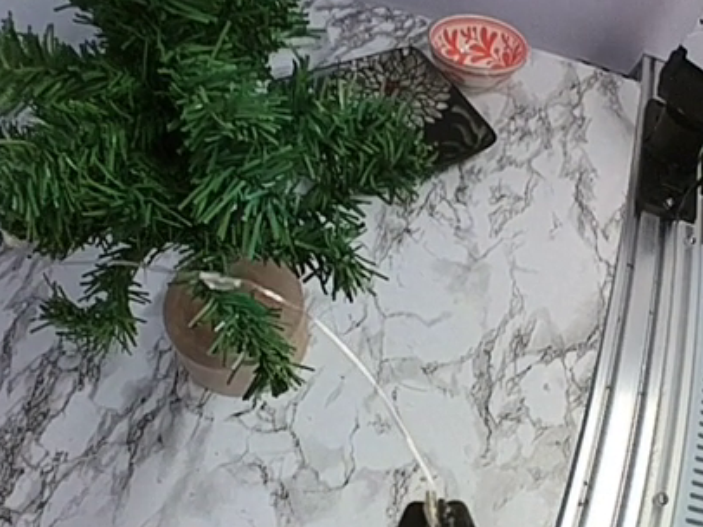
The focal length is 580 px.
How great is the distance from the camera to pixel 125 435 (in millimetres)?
419

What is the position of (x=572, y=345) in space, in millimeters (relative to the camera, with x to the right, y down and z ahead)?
(182, 71, 460)

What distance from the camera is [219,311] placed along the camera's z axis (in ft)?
0.922

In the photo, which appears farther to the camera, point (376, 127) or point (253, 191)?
point (376, 127)

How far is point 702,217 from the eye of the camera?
0.543 meters

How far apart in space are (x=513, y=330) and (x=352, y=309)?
13.5 cm

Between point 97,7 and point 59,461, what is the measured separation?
0.346 meters

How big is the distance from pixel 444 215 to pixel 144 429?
32.5 centimetres

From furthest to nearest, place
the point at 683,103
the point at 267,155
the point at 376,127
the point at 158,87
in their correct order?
the point at 683,103, the point at 376,127, the point at 158,87, the point at 267,155

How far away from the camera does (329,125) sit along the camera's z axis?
0.894 feet

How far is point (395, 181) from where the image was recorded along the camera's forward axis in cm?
28.7

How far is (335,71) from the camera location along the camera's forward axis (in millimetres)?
645

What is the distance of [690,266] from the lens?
1.660 ft

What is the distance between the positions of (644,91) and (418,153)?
1.782 ft

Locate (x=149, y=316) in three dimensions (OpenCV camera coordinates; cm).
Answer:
(-17.3, 4.6, 48.2)

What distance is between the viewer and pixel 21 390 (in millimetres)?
438

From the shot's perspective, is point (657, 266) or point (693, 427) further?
point (657, 266)
